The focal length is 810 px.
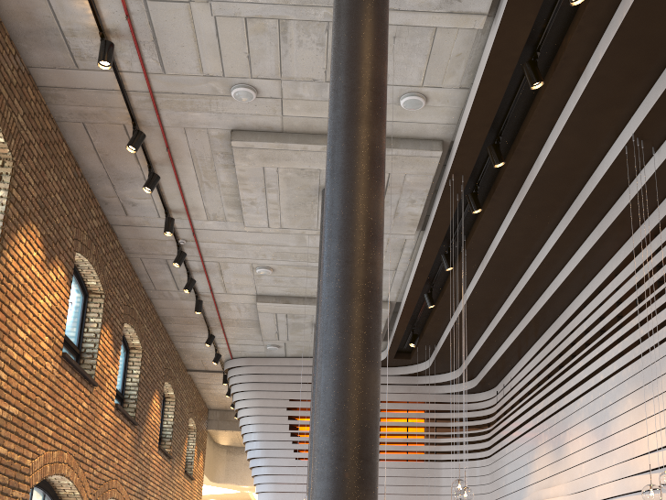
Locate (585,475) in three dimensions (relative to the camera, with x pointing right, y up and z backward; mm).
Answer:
(3270, -2908, -10237)

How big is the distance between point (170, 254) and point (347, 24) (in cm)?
764

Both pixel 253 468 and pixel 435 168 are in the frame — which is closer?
pixel 435 168

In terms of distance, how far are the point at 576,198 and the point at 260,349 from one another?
365 inches

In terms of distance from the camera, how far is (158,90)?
8.43 m

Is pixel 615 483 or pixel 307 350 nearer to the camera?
pixel 615 483

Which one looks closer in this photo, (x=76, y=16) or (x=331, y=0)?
(x=331, y=0)

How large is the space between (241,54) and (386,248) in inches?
188

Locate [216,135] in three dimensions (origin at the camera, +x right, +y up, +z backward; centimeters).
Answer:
(-131, 126, -921)

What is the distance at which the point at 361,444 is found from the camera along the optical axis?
433 cm

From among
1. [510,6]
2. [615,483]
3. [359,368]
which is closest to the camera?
[359,368]

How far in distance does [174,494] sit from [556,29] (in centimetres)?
1391

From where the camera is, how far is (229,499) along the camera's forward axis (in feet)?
112

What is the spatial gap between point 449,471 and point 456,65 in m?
10.5

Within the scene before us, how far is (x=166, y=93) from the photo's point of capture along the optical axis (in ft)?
27.8

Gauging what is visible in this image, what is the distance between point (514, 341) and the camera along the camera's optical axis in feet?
44.1

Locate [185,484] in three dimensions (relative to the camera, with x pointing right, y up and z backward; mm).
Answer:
(-3634, -5754, -19272)

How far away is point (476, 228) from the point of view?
10747 millimetres

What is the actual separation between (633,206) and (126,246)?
7.22m

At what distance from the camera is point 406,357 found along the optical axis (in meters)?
16.7

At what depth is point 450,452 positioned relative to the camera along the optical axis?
16648mm

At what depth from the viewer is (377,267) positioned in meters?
4.79

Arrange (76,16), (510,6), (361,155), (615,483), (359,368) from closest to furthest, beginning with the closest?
(359,368) → (361,155) → (510,6) → (76,16) → (615,483)
